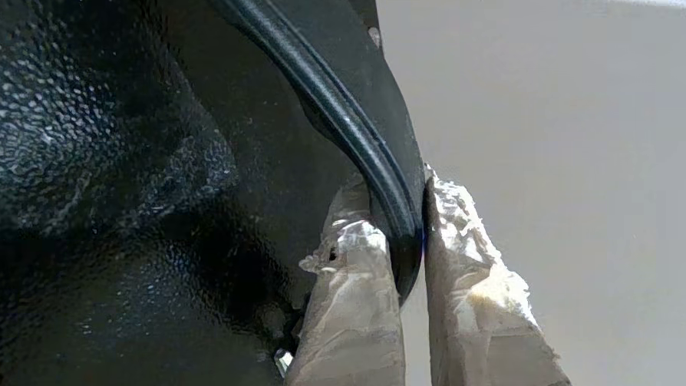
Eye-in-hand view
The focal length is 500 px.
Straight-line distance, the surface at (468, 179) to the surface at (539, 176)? 5.6 cm.
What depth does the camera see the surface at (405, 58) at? 45.0 cm.
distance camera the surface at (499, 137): 40.4 cm.
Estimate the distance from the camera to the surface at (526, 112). 39.8 cm.
